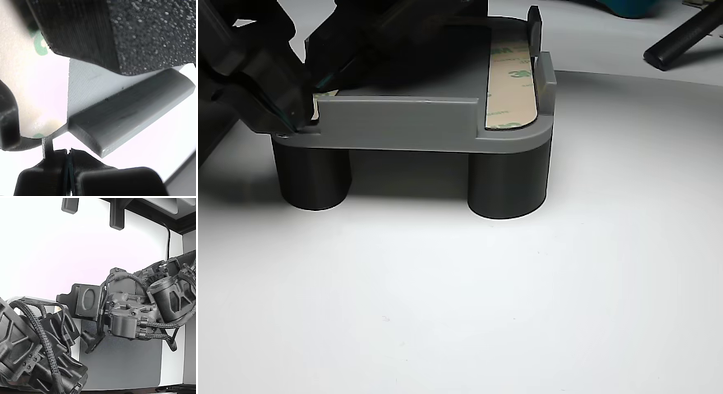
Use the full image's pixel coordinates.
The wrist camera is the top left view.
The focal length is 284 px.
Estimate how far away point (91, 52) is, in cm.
6.9
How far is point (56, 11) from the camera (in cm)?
6.1
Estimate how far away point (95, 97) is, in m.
0.13
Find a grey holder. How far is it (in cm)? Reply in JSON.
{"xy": [130, 114], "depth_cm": 13.2}
